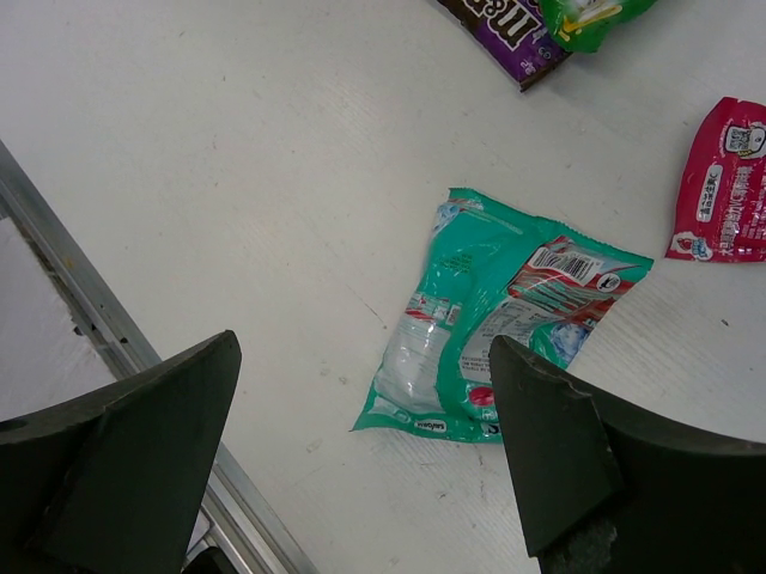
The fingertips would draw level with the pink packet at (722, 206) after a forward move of 123 mm.
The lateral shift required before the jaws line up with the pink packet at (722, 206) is 197 mm to the right.
